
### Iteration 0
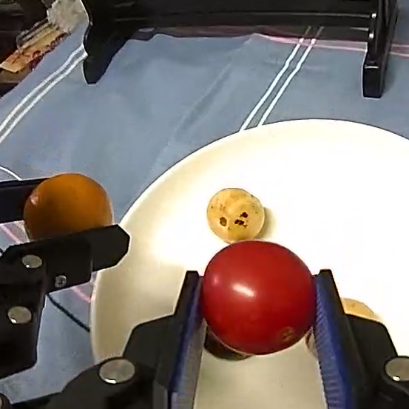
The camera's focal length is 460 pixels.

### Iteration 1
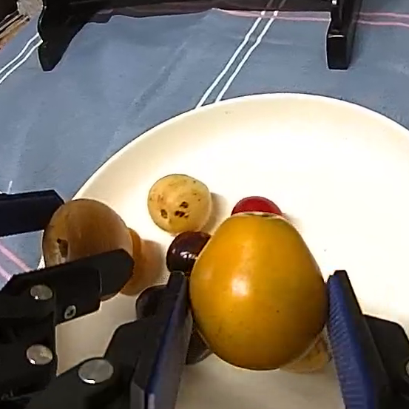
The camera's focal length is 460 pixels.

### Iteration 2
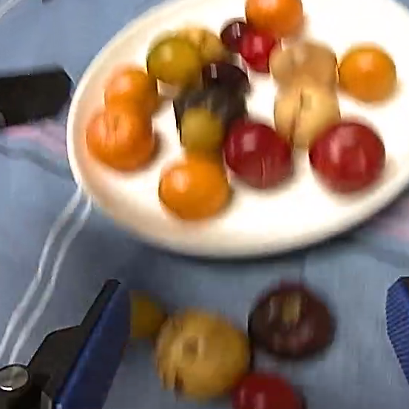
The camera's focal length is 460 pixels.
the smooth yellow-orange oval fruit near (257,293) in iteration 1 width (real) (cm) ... 3.4
